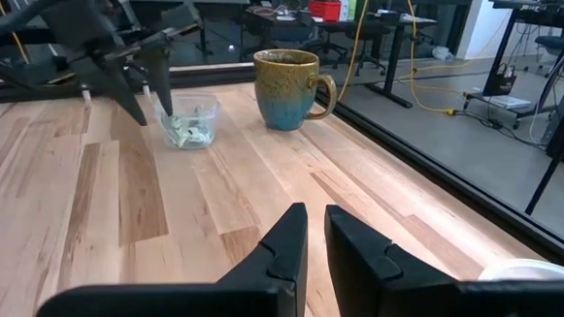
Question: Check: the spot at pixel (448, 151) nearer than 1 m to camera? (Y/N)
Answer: N

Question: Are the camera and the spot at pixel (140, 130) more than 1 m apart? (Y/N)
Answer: N

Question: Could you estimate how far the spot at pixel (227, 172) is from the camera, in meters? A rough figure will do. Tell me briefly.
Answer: Somewhere near 0.41 m.

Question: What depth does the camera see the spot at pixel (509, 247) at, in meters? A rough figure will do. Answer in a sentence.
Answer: The depth is 0.31 m.

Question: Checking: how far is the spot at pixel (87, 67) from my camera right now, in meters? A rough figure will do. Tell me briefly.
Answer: Roughly 0.32 m.

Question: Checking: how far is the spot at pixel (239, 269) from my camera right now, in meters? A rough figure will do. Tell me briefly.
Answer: Approximately 0.06 m.

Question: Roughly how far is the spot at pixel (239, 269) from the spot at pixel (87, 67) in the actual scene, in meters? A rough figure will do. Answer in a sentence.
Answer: They're about 0.33 m apart.

